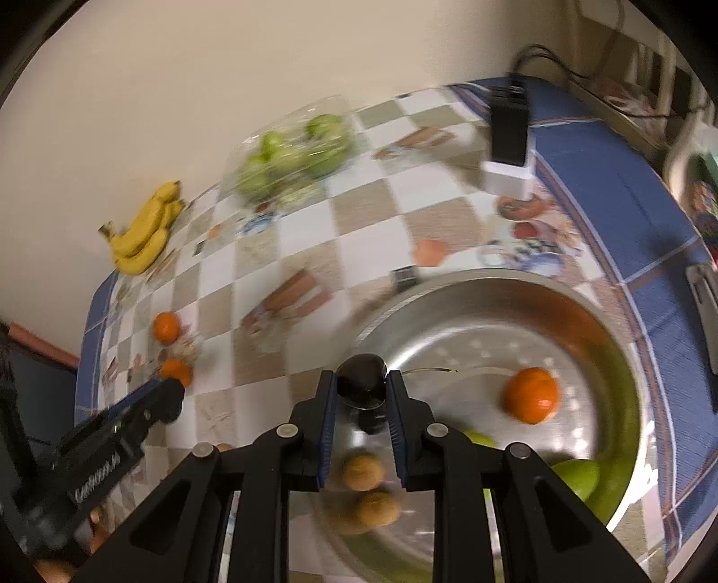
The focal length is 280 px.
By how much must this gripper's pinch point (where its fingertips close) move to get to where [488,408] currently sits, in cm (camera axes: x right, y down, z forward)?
(8.9, 3.2, 3.6)

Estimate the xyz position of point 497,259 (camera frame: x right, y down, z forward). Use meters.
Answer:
(0.114, -0.040, 0.202)

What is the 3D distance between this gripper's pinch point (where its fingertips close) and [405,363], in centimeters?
7.5

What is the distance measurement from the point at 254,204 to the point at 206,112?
0.668 ft

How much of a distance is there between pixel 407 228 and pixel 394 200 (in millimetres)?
40

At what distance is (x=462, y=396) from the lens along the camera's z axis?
0.575 ft

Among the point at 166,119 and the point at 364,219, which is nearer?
the point at 364,219

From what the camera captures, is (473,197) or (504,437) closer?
(504,437)

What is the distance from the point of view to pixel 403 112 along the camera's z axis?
0.323 meters

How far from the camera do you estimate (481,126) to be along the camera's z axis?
26.6cm

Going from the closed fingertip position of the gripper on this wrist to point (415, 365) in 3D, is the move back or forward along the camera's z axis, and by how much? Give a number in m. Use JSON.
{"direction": "forward", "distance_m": 0.065}

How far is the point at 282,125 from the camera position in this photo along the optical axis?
13.17 inches

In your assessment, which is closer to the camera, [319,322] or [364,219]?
[319,322]

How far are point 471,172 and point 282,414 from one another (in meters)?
0.296

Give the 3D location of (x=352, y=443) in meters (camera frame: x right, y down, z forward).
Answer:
(-0.004, 0.098, 0.184)

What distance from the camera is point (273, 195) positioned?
1.099ft

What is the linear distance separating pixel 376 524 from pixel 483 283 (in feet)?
0.583

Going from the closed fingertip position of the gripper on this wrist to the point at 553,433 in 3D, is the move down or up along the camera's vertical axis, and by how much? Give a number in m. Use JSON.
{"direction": "down", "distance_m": 0.050}

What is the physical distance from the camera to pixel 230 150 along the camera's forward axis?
0.387 meters

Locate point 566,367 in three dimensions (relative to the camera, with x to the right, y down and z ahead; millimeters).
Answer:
(148, 42, 151)

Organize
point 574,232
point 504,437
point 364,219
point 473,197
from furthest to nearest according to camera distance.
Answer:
1. point 364,219
2. point 473,197
3. point 574,232
4. point 504,437

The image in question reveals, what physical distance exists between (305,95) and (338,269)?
314 mm

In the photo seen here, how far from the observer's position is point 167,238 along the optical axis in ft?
1.416

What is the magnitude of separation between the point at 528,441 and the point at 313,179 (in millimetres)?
352

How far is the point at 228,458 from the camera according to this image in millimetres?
66

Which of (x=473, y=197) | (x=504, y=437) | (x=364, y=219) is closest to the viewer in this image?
(x=504, y=437)

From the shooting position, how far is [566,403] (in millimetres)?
143
